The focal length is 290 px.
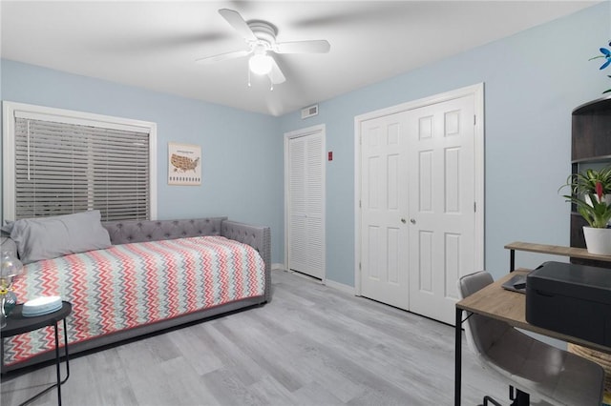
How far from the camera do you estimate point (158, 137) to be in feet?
11.5

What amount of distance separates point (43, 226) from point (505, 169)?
12.5 feet

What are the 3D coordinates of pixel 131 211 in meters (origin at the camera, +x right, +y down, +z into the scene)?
(-2.01, 0.09, 3.39)

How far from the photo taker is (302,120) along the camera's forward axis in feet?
13.7

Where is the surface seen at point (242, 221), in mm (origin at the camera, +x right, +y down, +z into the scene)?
(-912, 271, 4277)

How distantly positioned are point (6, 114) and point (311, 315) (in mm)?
3355

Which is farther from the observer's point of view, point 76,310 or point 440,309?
point 440,309

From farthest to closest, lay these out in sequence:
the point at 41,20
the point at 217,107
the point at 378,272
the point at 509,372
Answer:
the point at 217,107 → the point at 378,272 → the point at 41,20 → the point at 509,372

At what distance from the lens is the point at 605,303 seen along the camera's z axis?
0.89 m

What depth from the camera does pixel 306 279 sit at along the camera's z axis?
409 centimetres

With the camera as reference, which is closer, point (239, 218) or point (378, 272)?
point (378, 272)

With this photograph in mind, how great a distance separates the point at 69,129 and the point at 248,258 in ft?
7.38

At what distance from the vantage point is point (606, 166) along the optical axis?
1823 mm

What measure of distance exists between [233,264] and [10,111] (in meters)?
2.46

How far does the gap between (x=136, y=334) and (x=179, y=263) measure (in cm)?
63

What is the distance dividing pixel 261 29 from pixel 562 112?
218 cm

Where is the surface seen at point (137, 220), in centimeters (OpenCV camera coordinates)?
(-193, 20, 338)

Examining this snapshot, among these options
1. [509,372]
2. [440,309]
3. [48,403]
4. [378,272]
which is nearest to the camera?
[509,372]

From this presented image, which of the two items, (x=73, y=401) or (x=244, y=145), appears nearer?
(x=73, y=401)

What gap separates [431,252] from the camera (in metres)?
2.78

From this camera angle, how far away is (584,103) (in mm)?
1774

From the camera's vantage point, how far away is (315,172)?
13.1ft

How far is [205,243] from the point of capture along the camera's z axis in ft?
10.4
